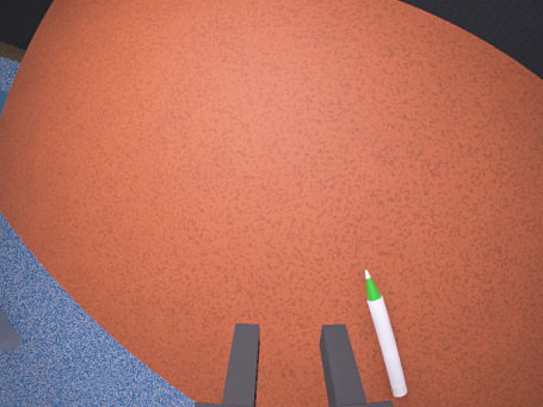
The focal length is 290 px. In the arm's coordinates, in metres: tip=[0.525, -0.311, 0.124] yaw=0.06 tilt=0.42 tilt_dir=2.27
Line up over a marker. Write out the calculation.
Marker: at (386, 338)
Going straight down, the gripper lands at: (315, 289)
Error right in the picture ≈ 0.069 m
Error up in the picture ≈ -0.039 m
Picture right, in the arm's axes = (cos(yaw), sin(yaw)) = (cos(0.06), sin(0.06)) = (0.998, 0.060)
Picture up, in the arm's axes = (-sin(yaw), cos(yaw)) = (-0.060, 0.998)
Move = error right × picture right + error up × picture up = 0.069 × (0.998, 0.060) + (-0.039) × (-0.060, 0.998) = (0.071, -0.035) m
Goal = tip + move = (0.525, -0.311) + (0.071, -0.035) = (0.596, -0.346) m
Length of the move = √(0.071² + (-0.035)²) = 0.079 m
Already lined up (within 0.02 m)? 0.079 ≥ 0.02, so no
